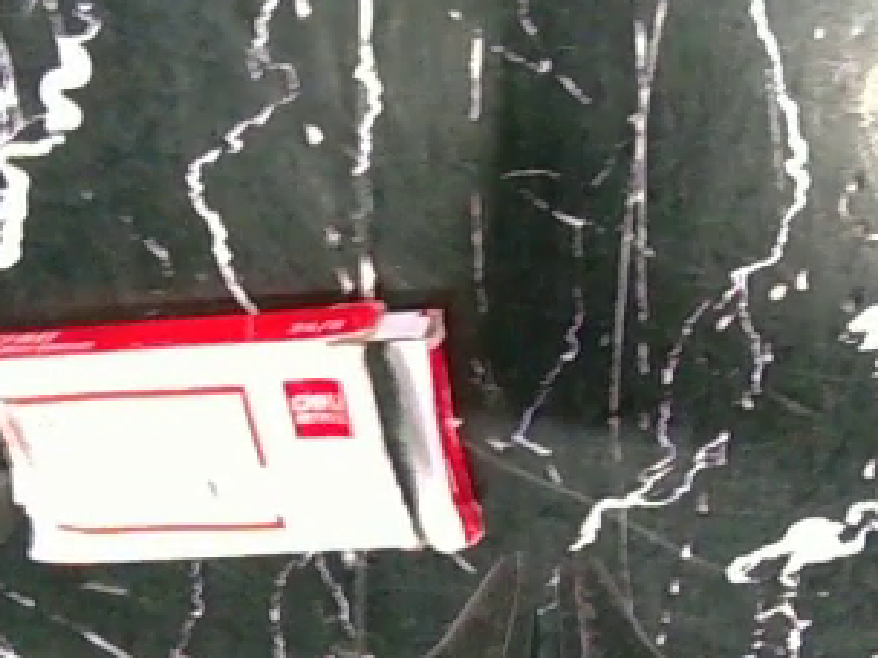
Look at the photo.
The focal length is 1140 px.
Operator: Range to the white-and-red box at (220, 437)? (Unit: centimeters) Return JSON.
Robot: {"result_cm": 17.3}
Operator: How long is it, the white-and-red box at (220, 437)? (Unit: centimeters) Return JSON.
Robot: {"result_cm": 7.2}
